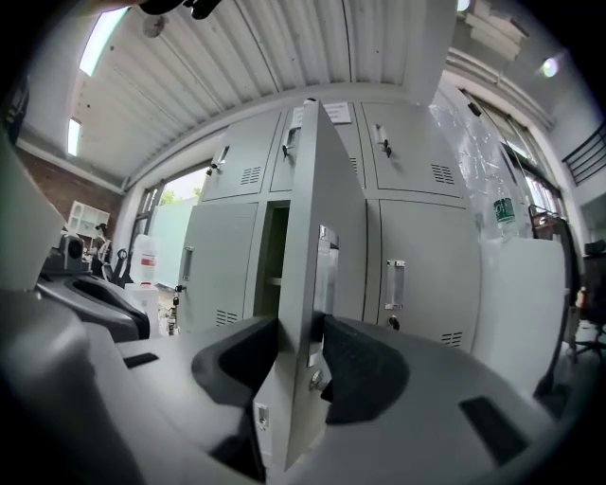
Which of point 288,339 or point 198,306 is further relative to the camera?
point 198,306

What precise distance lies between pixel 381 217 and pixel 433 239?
136 mm

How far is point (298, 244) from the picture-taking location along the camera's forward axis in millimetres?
99

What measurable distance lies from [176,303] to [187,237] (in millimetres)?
216

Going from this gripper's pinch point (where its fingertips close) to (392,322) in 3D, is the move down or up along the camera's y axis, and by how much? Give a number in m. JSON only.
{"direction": "down", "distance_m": 0.107}

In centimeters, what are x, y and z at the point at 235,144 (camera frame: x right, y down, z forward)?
(-27.5, -41.5, 48.7)

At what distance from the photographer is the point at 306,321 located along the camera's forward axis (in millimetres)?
91

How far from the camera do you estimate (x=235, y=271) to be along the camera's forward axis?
36.1 cm

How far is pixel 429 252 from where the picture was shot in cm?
25.9

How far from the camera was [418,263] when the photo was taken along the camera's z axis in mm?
261

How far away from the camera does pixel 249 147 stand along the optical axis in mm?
459

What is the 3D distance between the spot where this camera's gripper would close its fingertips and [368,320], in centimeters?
24.1

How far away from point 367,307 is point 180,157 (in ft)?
8.857

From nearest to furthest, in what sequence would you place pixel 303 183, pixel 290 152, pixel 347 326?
pixel 347 326 < pixel 303 183 < pixel 290 152

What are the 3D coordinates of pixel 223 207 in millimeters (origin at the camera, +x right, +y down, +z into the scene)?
(-243, -116, 406)

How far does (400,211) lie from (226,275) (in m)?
0.470

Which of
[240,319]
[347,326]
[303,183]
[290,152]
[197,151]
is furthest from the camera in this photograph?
[197,151]

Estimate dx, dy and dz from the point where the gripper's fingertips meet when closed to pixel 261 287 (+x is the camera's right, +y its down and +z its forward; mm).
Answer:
(-99, 58, 253)

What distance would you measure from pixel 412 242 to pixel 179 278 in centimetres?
66.6

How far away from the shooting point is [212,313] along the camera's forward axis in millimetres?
346

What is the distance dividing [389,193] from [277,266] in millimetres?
358

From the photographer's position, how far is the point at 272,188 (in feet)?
1.279

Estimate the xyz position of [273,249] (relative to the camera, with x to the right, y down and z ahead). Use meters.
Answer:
(-0.084, 0.013, 0.409)

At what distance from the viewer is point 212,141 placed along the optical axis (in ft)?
4.462

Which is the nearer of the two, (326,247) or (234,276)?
(326,247)

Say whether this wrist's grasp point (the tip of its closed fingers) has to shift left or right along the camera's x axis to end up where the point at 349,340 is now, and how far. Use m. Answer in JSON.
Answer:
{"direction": "right", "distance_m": 0.032}
